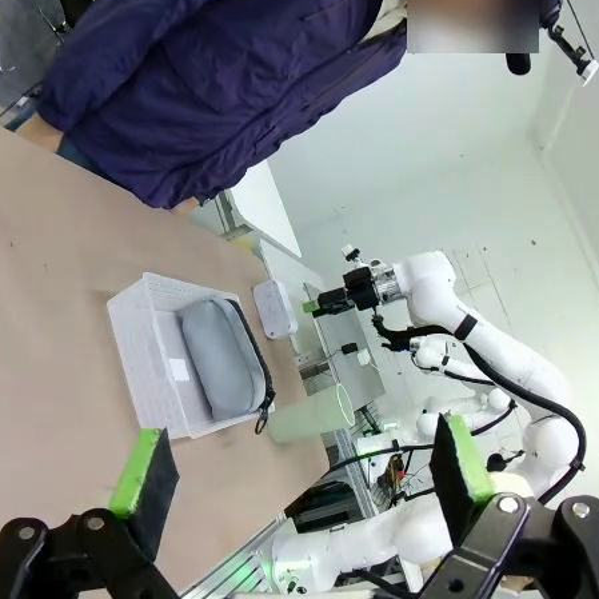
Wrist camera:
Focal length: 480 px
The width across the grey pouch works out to 100 millimeters.
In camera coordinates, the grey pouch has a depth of 696 millimeters.
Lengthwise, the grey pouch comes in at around 179 millimeters.
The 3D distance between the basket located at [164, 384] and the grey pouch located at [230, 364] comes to 155 millimeters.
